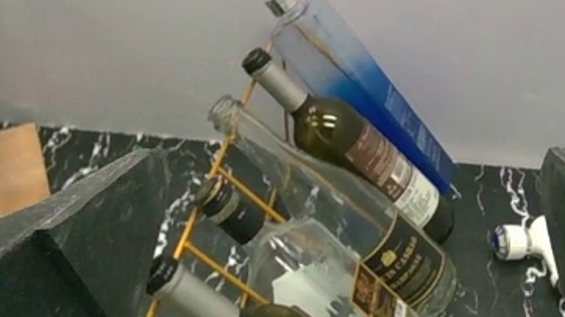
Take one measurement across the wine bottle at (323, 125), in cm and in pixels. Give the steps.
Physical span ≈ 27.2 cm
Endpoints: (248, 74), (453, 214)
Span in the image = √((453 − 248)² + (214 − 74)²) = 248 px
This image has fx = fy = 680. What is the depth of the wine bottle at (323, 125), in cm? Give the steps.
Distance = focal length × physical span / span in the image = 680 × 27.2 / 248 = 74.6 cm
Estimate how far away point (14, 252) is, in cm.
9.0
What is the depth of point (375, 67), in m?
0.772
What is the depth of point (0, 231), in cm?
9.9
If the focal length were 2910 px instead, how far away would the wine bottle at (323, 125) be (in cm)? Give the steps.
Distance = focal length × physical span / span in the image = 2910 × 27.2 / 248 = 319.2 cm
